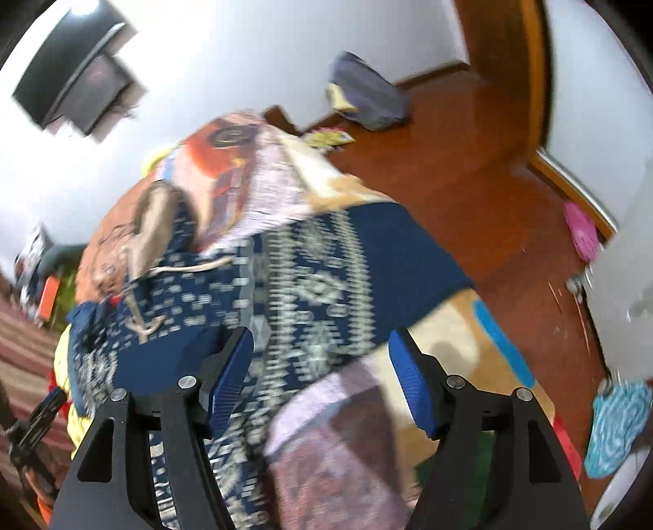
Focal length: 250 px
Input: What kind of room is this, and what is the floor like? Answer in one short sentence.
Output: It looks like a bedroom with a shiny reddish-brown floor.
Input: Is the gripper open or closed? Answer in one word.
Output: Open
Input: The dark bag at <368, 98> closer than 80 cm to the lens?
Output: No.
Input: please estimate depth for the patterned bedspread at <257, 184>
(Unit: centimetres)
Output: It's 39.7 cm away.
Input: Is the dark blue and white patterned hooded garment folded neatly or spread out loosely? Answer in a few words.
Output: Spread out loosely
